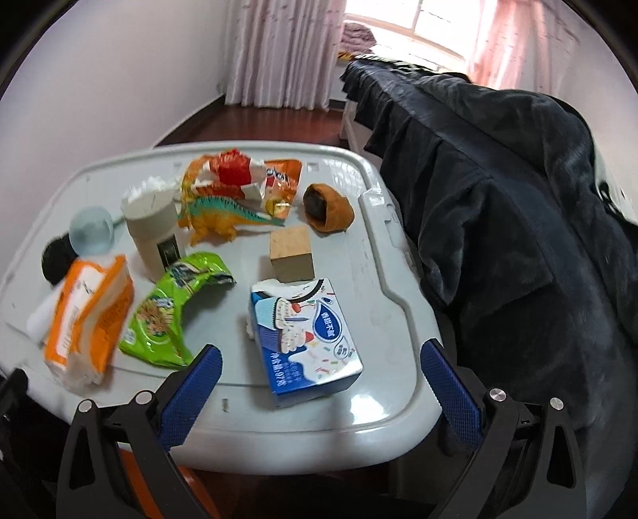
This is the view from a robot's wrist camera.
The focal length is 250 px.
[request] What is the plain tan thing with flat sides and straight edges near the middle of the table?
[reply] It's a block that looks like wood.
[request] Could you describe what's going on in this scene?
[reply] A glossy pale plastic surface holds a clutter of small items, including crinkly snack-style packets, a small box, a wooden block and a bottle. Dark fabric is draped over something to the right, and a bright window with pinkish curtains is in the background. Two gripper fingers with blue pads reach in from the bottom of the view.
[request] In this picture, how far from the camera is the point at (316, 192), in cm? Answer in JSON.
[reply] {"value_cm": 25.7}
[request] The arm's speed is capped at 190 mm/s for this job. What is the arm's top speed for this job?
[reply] The arm's top speed is 190 mm/s.
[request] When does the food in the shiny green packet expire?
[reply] I can't tell its expiry date from this photo.
